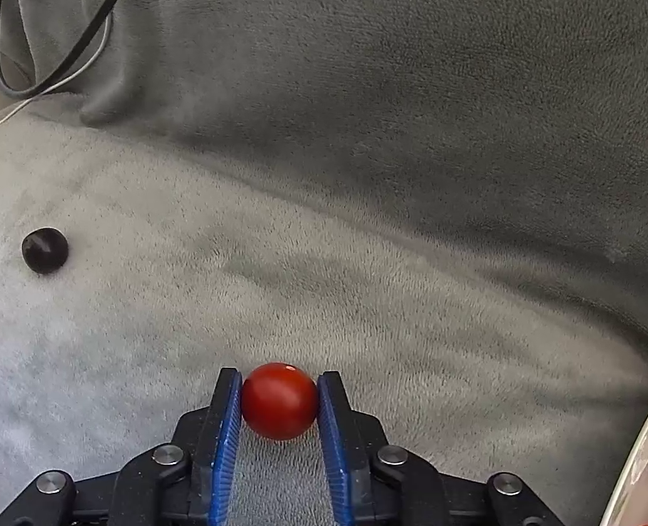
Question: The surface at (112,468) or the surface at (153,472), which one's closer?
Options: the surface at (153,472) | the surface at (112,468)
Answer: the surface at (153,472)

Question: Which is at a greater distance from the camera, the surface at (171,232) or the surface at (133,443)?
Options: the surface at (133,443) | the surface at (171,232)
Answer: the surface at (171,232)

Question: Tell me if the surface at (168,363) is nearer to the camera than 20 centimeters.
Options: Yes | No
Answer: Yes

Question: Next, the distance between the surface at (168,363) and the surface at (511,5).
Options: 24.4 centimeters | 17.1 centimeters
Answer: 17.1 centimeters

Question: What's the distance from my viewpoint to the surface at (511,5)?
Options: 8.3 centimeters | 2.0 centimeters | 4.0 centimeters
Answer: 8.3 centimeters

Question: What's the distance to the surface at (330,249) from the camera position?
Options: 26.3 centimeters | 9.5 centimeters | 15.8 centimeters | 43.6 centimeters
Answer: 15.8 centimeters

